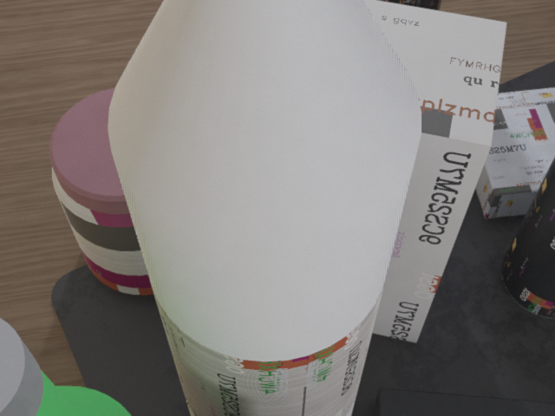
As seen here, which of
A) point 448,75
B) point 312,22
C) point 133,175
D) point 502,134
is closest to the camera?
point 312,22

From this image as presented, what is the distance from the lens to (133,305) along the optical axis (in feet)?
1.448

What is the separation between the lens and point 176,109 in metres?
0.184

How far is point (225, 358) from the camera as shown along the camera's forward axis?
0.263 m

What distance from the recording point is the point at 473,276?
1.480 ft

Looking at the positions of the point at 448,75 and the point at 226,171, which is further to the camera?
the point at 448,75

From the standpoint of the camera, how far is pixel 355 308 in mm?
250

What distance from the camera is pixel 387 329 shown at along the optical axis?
0.423 m

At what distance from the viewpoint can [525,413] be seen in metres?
0.387

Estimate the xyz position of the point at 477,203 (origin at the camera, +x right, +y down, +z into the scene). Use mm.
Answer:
(124, -3, 479)

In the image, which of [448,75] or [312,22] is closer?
[312,22]

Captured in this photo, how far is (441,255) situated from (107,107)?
0.591ft

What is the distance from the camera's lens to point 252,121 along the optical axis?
0.584 ft

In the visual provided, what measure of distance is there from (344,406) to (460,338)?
0.372 ft

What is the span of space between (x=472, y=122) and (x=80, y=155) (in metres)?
0.191

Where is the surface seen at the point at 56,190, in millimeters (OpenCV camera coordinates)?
(-110, -9, 387)

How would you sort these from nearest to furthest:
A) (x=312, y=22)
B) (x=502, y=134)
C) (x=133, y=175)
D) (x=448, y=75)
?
(x=312, y=22) < (x=133, y=175) < (x=448, y=75) < (x=502, y=134)

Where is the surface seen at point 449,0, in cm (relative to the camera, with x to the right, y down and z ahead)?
(12.9, -15.5, 58.0)

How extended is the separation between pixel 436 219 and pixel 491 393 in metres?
0.138

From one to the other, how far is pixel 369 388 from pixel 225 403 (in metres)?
0.131

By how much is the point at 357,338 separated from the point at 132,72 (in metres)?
0.130

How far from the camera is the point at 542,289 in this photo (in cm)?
41.2

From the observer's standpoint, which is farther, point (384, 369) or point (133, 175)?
point (384, 369)
